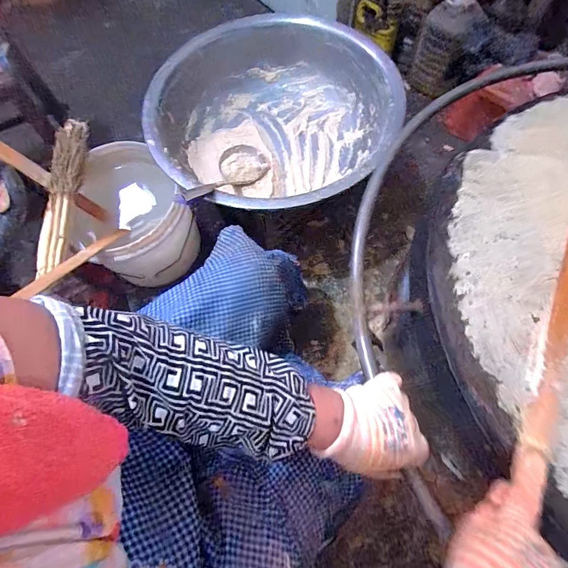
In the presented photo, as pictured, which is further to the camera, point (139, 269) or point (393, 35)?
point (393, 35)

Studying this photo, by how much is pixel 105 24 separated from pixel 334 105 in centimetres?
116.7

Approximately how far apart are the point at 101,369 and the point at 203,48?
80.6cm

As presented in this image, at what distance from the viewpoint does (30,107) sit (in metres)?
0.85

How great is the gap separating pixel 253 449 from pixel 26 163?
26.01 inches

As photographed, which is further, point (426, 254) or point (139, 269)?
point (139, 269)

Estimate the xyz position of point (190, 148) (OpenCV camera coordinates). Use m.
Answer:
(-0.220, -0.324, 0.830)

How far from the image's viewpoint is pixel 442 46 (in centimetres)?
101.7

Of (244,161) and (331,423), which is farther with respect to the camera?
(244,161)

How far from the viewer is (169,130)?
0.78m

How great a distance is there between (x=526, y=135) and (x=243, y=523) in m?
0.58

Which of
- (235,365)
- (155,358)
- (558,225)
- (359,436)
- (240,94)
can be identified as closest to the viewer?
(155,358)

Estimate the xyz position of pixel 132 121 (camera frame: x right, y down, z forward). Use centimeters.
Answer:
(-58.7, -63.5, 134.8)

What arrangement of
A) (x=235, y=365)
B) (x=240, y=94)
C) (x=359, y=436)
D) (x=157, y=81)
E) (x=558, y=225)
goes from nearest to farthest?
(x=235, y=365)
(x=359, y=436)
(x=558, y=225)
(x=157, y=81)
(x=240, y=94)

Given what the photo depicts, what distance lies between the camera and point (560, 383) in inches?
15.97

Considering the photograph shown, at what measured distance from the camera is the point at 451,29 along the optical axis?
985 millimetres

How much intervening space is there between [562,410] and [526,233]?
19.6 centimetres

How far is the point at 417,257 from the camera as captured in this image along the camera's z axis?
1.520ft

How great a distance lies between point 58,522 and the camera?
0.719 ft

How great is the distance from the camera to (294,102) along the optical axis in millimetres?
896

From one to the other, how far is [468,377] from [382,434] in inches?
4.42

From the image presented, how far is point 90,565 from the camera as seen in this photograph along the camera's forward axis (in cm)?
23.4

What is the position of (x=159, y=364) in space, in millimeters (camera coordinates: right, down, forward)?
(-103, 63, 312)
